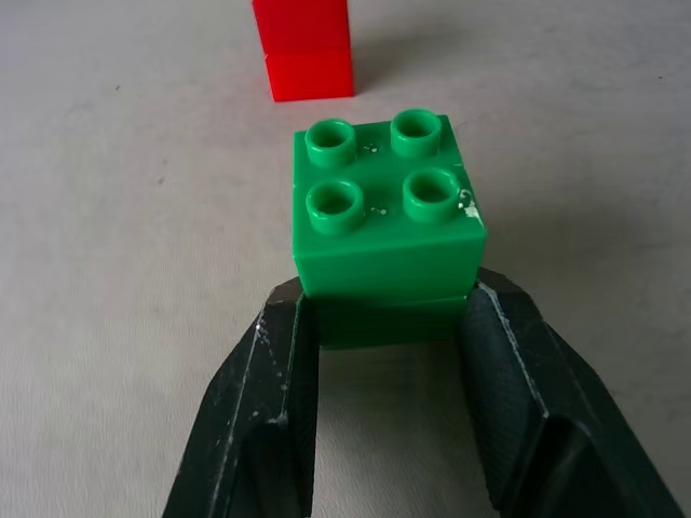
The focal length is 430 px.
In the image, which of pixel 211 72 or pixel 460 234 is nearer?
pixel 460 234

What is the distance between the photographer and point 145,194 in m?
0.140

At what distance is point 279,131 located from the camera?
15.4 centimetres

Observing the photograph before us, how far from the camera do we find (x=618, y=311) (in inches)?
3.81

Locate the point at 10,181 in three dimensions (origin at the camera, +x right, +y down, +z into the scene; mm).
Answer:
(-121, -29, 151)

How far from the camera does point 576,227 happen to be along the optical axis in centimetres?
11.3

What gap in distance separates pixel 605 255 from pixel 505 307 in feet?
0.162

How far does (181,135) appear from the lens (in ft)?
0.519

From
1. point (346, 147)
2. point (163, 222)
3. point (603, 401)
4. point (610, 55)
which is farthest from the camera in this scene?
point (610, 55)

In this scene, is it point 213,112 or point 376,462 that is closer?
point 376,462

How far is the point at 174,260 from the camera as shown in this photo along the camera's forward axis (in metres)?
0.122

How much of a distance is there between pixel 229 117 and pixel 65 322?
92mm

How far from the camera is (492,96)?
6.14 inches

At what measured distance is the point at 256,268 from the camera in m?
0.115

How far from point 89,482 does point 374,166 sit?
0.087m

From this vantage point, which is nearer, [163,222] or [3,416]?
[3,416]

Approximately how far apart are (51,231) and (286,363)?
108 mm

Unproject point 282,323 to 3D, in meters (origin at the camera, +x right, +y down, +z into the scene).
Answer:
(-0.011, 0.011, 0.077)

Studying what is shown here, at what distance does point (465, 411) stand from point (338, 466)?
1.07 inches

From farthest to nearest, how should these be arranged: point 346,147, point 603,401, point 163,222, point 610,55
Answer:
point 610,55 > point 163,222 > point 346,147 > point 603,401

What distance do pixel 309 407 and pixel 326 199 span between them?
0.131ft

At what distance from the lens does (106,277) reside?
0.120 m

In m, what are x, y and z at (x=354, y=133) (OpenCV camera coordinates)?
(0.002, -0.025, 0.085)
